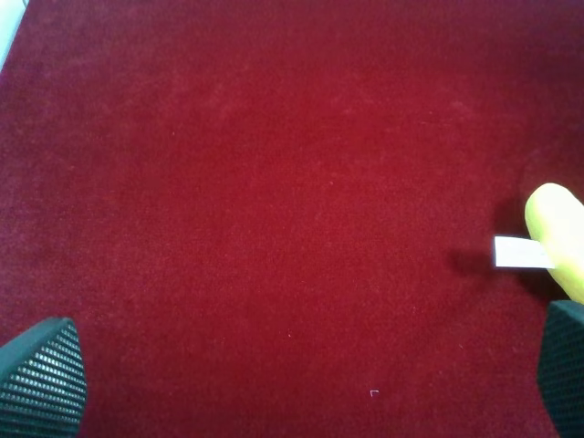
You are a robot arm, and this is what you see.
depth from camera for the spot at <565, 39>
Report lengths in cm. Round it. The range from the camera to the spot at <565, 39> is 54cm.
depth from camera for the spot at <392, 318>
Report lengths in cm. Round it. The range from the camera to the spot at <392, 318> is 38cm.
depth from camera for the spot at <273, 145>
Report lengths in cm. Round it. The range from the camera to the spot at <273, 145> is 47cm.
